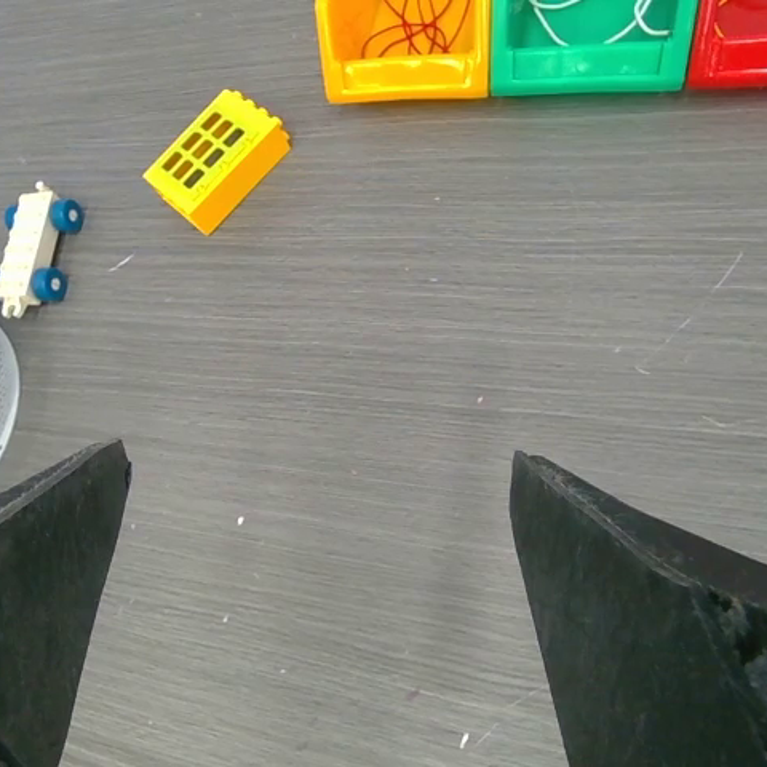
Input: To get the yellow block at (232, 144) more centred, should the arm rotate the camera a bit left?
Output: yes
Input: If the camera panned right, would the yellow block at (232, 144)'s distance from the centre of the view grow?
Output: yes
